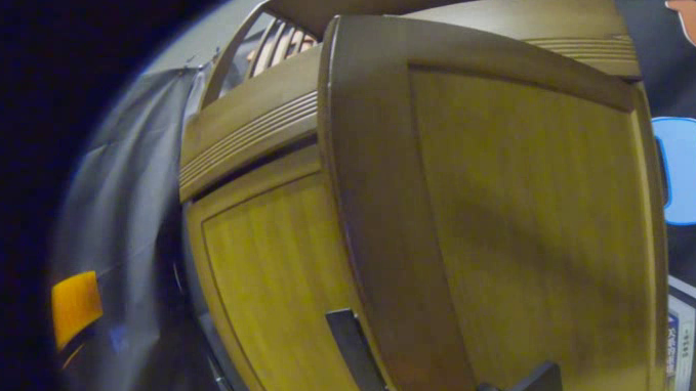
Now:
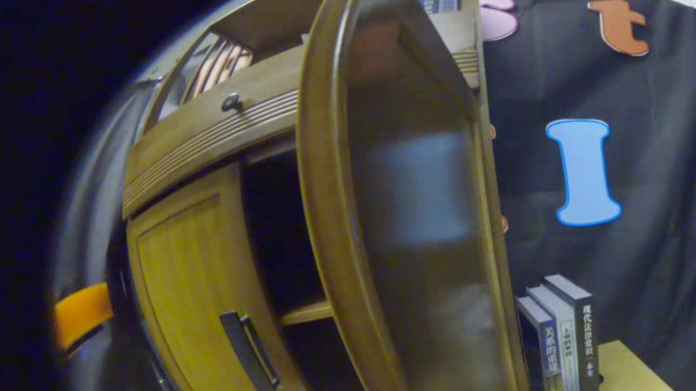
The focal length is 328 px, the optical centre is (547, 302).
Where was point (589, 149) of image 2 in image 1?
[689, 148]
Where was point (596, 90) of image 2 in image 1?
[688, 89]
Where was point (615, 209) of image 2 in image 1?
out of view
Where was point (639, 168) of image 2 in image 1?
out of view
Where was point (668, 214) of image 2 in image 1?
out of view
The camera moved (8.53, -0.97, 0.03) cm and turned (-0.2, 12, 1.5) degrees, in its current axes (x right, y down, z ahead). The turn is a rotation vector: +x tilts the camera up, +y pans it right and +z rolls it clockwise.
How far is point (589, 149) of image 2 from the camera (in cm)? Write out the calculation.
In image 1: (689, 148)
Lens distortion: too large to triangulate
Depth by eye ≈ 76.1 cm
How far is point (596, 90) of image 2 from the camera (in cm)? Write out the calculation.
In image 1: (688, 89)
Lens distortion: too large to triangulate
Depth by eye ≈ 71.0 cm
